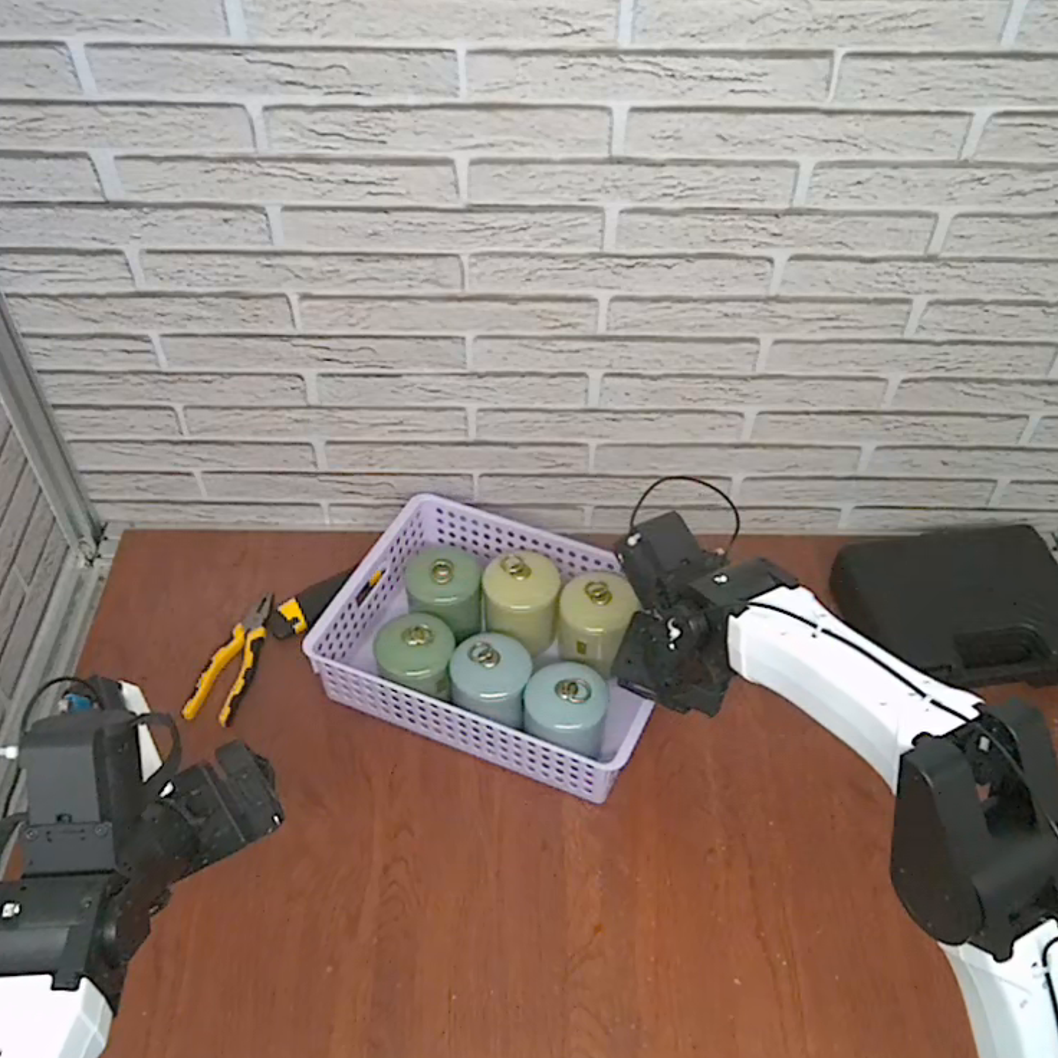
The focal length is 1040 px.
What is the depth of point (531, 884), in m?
0.953
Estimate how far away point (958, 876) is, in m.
0.581
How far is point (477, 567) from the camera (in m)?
1.074
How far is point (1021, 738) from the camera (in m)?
0.592
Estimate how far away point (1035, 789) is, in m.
0.596
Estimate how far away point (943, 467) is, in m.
1.195
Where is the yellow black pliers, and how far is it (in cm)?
(268, 620), 112.8 cm
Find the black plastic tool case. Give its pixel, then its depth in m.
(991, 607), 1.089 m
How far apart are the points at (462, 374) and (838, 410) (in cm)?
41.1
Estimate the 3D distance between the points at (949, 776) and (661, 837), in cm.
43.7
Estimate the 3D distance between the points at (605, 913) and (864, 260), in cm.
66.5
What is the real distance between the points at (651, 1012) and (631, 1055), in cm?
4.0
